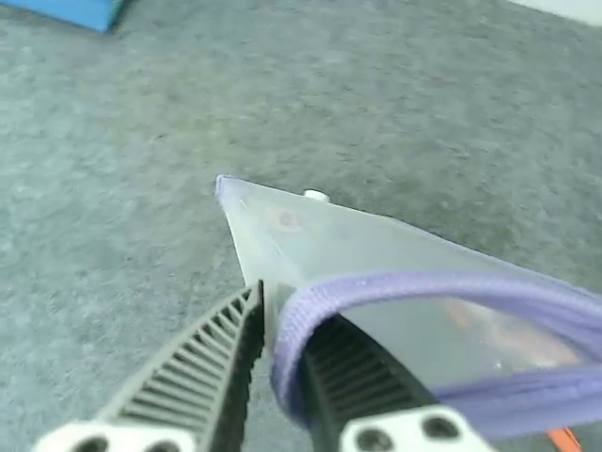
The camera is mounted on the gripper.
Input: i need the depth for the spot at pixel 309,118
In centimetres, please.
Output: 36.5 centimetres
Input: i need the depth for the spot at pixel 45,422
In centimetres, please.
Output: 28.5 centimetres
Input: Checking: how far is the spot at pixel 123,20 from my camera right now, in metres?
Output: 0.376 metres
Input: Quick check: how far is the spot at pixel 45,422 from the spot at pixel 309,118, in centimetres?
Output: 29.9 centimetres
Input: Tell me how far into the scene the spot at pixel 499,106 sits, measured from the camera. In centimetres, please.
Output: 38.6 centimetres
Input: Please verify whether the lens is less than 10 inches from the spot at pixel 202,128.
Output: no
